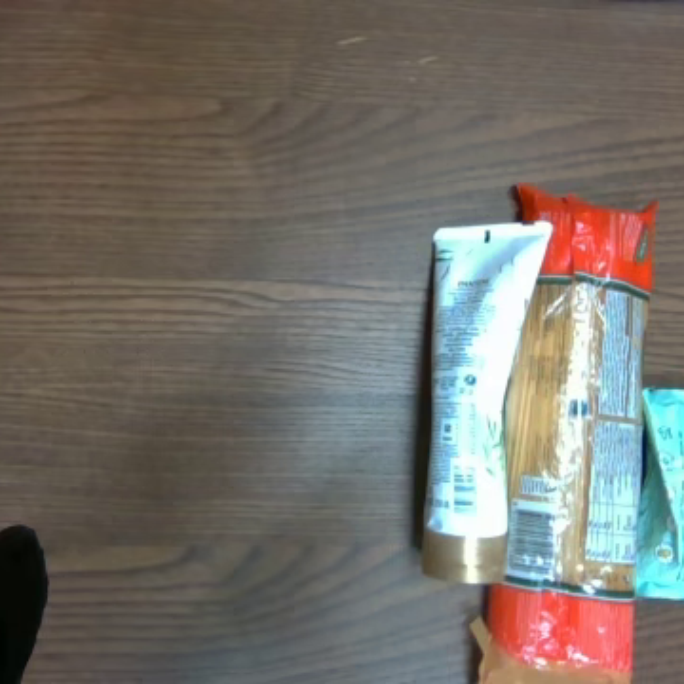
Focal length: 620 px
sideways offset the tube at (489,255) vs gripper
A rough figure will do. It comes to 3 inches to the right.
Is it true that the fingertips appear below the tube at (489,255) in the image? Yes.
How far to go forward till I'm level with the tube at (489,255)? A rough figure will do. 11 inches.
